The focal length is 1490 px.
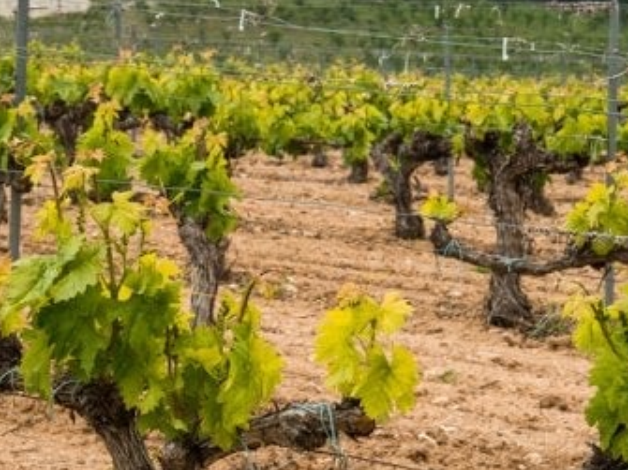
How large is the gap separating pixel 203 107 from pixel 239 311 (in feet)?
33.0

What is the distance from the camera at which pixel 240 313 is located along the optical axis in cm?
408

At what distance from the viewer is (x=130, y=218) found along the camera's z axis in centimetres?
393

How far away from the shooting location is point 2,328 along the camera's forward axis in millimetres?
4118

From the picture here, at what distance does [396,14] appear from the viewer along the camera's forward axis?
171ft

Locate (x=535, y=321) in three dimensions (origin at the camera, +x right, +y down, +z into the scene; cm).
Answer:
(151, 59, 1030)

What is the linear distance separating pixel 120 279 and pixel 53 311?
0.22 meters

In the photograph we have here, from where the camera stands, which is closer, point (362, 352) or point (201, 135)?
point (362, 352)

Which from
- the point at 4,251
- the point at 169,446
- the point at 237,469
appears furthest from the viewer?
the point at 4,251

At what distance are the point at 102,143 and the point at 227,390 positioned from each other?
17.7 ft

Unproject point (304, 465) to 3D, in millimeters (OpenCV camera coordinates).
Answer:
(-44, 1046, 6819)

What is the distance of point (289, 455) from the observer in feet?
22.6

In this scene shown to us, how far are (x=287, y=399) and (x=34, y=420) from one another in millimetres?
1277

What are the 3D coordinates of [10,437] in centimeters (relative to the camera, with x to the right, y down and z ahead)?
(-145, 96, 707)

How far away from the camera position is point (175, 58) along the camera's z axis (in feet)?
61.0

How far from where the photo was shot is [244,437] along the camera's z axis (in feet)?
13.7

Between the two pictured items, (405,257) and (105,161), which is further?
(405,257)

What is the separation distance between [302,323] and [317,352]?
5743mm

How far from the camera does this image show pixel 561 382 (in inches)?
337

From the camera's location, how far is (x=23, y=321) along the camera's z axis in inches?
166

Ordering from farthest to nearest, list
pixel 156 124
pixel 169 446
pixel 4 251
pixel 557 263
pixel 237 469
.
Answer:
pixel 156 124 → pixel 4 251 → pixel 557 263 → pixel 237 469 → pixel 169 446

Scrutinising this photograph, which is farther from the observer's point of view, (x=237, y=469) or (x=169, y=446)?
(x=237, y=469)

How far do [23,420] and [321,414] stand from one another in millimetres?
3571
